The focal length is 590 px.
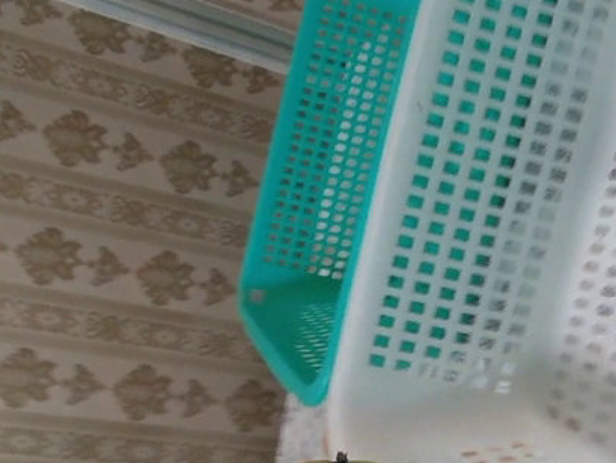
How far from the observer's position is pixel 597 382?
0.266 meters

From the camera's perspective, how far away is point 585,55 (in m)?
0.292

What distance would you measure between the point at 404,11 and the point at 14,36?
1.482 feet

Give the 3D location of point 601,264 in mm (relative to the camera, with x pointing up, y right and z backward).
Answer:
(-16, 144, -280)

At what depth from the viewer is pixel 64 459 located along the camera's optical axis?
674mm

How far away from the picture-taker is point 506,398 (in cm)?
30.3

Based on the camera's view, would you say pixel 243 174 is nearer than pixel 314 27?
No

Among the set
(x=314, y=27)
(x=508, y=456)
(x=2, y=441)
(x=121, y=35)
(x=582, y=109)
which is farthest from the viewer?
(x=121, y=35)

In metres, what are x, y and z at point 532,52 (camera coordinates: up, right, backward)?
(0.089, 0.112, -0.293)

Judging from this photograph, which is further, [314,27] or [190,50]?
[190,50]

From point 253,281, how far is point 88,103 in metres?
0.337

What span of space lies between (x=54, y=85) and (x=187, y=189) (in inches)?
7.53

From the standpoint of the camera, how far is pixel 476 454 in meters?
0.270

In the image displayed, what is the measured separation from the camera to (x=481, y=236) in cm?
29.8

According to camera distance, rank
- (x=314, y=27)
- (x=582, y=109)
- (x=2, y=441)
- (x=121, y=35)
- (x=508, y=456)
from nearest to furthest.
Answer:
1. (x=508, y=456)
2. (x=582, y=109)
3. (x=314, y=27)
4. (x=2, y=441)
5. (x=121, y=35)

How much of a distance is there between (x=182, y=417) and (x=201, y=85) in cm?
41.6

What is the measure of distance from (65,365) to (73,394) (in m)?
0.035

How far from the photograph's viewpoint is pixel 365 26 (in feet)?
1.777

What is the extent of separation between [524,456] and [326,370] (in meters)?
0.109

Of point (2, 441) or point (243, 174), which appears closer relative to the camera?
point (2, 441)

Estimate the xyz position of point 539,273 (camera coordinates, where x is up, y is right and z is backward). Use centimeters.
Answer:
(-2.2, 12.1, -30.0)

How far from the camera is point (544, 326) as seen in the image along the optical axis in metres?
0.301

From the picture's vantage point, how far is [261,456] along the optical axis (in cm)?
75.0
